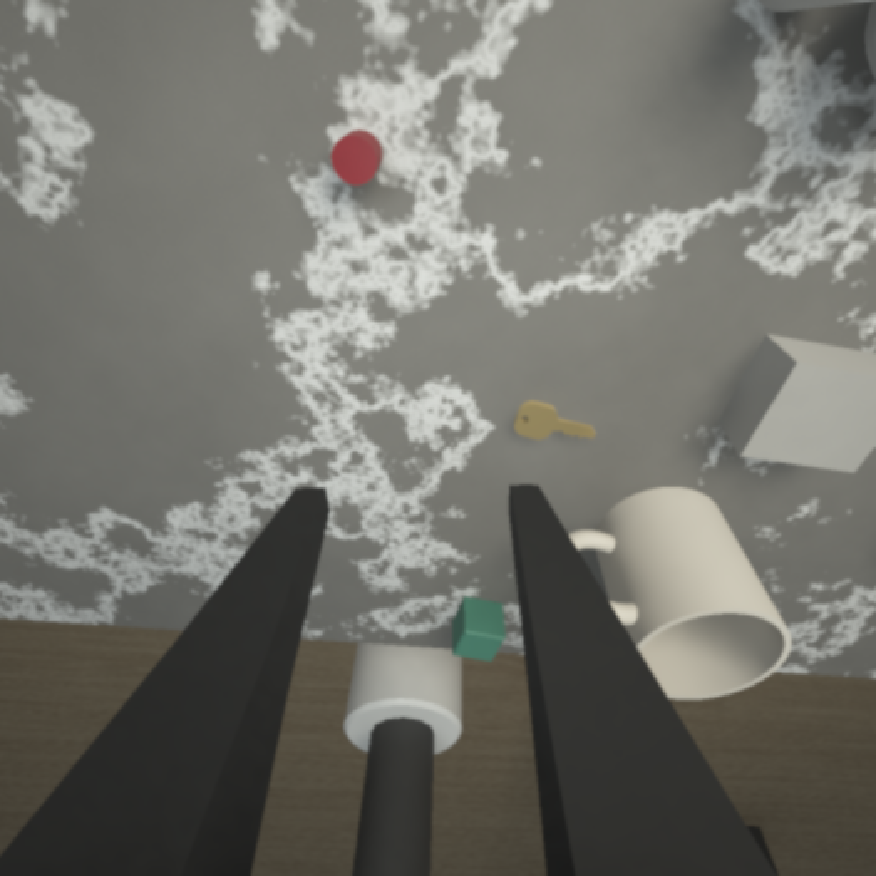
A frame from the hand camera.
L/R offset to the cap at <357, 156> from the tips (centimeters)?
2.3 cm to the left, roughly.
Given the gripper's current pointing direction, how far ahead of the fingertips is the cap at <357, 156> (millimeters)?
The cap at <357, 156>: 99 mm.
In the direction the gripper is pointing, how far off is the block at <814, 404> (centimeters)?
I'd say 8.8 cm.
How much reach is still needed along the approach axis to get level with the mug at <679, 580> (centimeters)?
Close to 5.6 cm.
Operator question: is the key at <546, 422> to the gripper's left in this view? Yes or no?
No
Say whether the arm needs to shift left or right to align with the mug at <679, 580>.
Pretty sure it's right.
